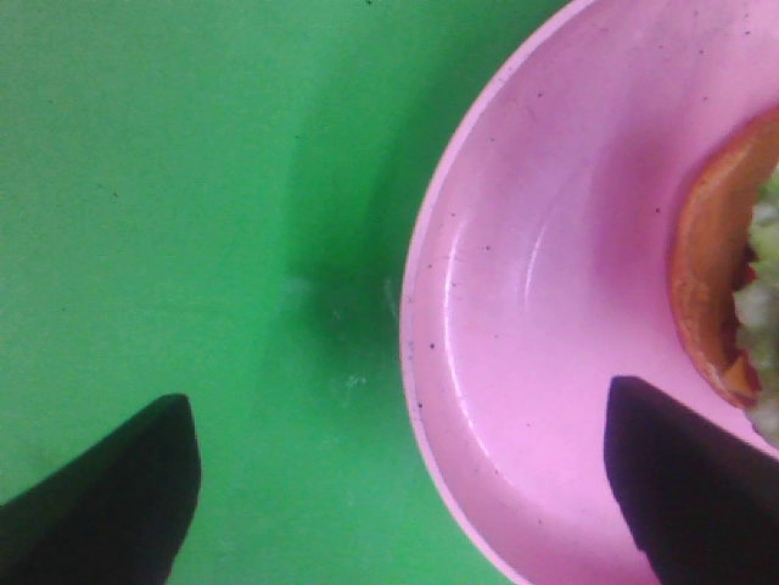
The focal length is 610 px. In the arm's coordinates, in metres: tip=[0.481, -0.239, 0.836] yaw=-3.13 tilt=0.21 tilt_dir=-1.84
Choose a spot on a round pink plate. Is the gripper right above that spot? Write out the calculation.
Round pink plate: pixel (523, 306)
Spot straight below the gripper: (372, 331)
Offset right in the picture: about 0.046 m
Offset up in the picture: about 0.009 m
Picture right, in the arm's axes = (cos(yaw), sin(yaw)) = (cos(-3.13), sin(-3.13)) = (-1.000, -0.012)
Picture up, in the arm's axes = (-sin(yaw), cos(yaw)) = (0.012, -1.000)
Move = offset right * picture right + offset up * picture up = 0.046 * (-1.000, -0.012) + 0.009 * (0.012, -1.000) = (-0.046, -0.010) m
Goal = tip + move = (0.481, -0.239) + (-0.046, -0.010) = (0.435, -0.249) m
Distance to move = sqrt((-0.046)^2 + (-0.010)^2) = 0.047 m
Lined up (within 0.02 m)? 0.047 >= 0.02, so no
